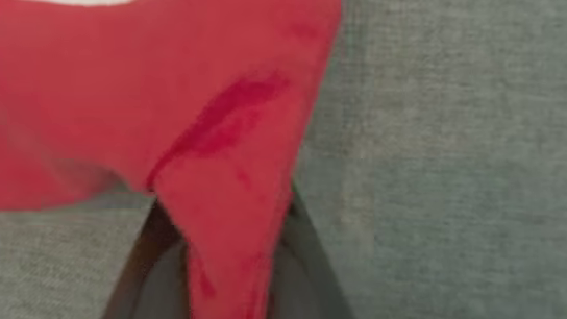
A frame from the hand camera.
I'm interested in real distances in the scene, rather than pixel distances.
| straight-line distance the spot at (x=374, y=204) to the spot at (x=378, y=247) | 1 cm |
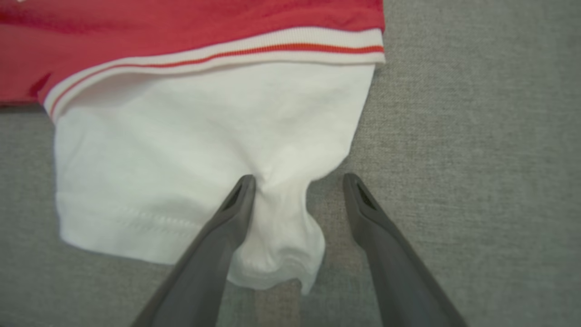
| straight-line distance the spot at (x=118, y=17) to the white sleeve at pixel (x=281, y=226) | 14 cm |
